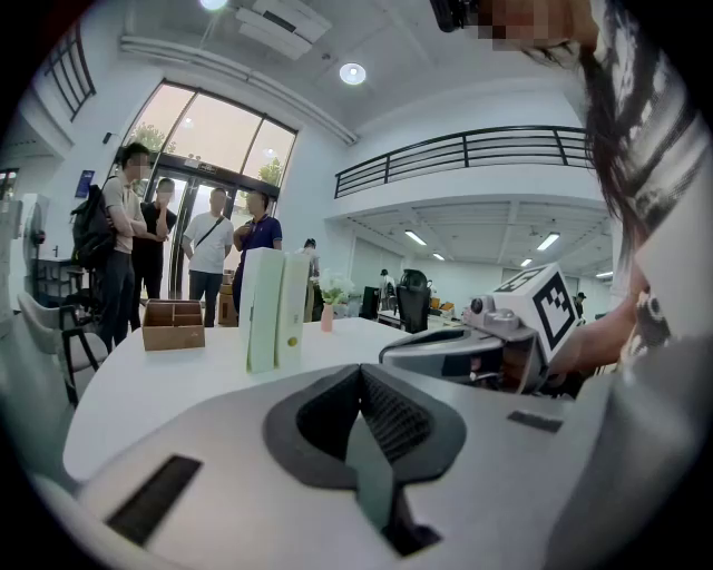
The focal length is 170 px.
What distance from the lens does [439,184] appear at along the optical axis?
7.289ft

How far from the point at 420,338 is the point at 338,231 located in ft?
14.53

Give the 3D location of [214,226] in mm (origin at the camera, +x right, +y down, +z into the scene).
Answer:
(-1518, -598, 1414)

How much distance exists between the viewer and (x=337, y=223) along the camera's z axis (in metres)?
4.26

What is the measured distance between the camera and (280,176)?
3.25 m

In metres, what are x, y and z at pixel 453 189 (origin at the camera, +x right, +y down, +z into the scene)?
(1.410, -1.365, 2.078)

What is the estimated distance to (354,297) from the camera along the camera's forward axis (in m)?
4.61

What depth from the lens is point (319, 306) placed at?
3305mm

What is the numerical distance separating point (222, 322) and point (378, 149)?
182.55 inches

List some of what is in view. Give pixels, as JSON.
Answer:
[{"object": "glass entrance", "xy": [212, 150]}]

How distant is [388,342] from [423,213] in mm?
3432

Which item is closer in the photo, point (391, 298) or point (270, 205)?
point (270, 205)

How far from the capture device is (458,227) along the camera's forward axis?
363.8cm

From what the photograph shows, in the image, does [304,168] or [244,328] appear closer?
[244,328]

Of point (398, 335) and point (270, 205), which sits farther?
point (270, 205)

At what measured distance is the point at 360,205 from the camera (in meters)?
3.28

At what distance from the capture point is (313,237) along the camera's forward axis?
382.4 centimetres

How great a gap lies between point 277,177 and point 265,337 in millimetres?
4107
